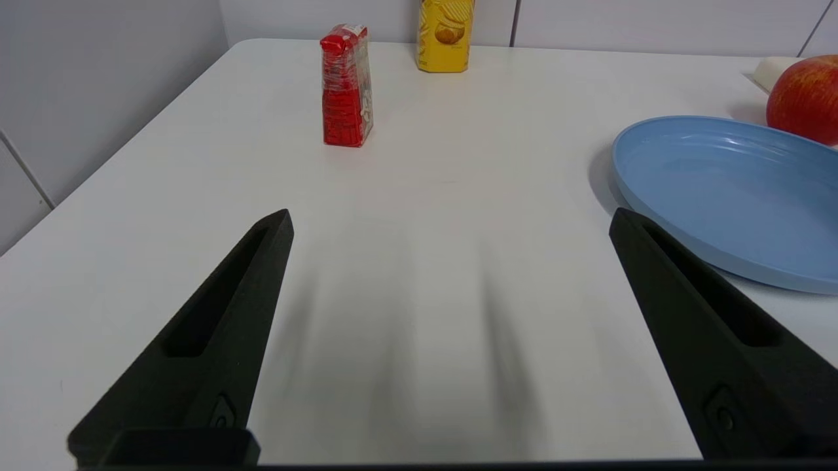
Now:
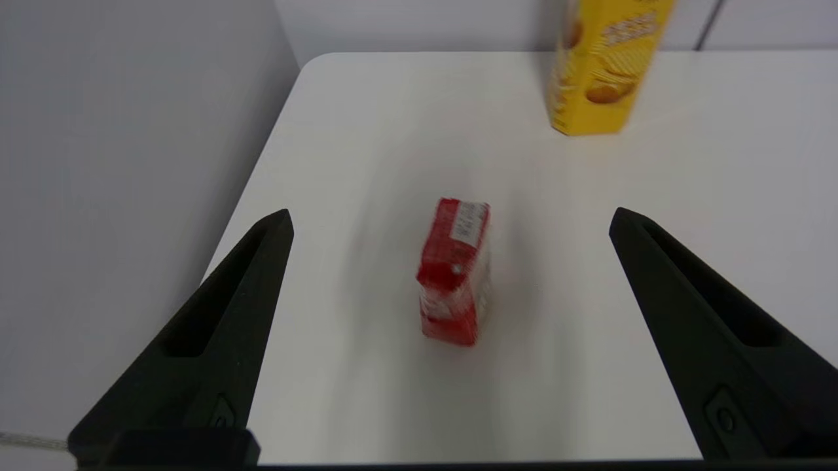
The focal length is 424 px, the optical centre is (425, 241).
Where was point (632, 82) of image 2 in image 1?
[462, 27]
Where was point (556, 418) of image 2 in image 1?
[416, 170]
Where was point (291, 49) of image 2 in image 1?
[225, 34]
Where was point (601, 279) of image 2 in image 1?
[448, 121]
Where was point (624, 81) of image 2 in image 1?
[458, 26]
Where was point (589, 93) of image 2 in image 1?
[437, 34]
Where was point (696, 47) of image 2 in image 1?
[510, 44]
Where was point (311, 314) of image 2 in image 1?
[237, 138]
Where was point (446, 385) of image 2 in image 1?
[339, 161]
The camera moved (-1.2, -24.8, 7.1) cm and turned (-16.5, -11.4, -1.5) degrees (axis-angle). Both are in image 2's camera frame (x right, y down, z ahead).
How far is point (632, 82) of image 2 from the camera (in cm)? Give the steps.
Match in image 1: (462, 27)
Lens distortion: small
Without the rotation = (462, 27) rotated by (16.5, 11.4, 1.5) degrees = (579, -172)
Shift in y = -172 − 82 = -254 px
Pixels from centre = -172 − 241 = -413 px
Depth = (focal length × move down − pixels from centre × move ahead) ÷ shift = (424 × (-24.8) − (-413) × 7.1) ÷ (-254) = (-10515.2 − (-2932.3)) ÷ (-254) = -7582.9 ÷ (-254) = 29.9 cm
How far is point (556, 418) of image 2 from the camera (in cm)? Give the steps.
Match in image 1: (416, 170)
Lens distortion: small
Without the rotation = (416, 170) rotated by (16.5, 11.4, 1.5) degrees = (509, 32)
Shift in y = 32 − 418 = -386 px
Pixels from centre = 32 − 241 = -209 px
Depth = (focal length × move down − pixels from centre × move ahead) ÷ shift = (424 × (-24.8) − (-209) × 7.1) ÷ (-386) = (-10515.2 − (-1483.9)) ÷ (-386) = -9031.3 ÷ (-386) = 23.4 cm
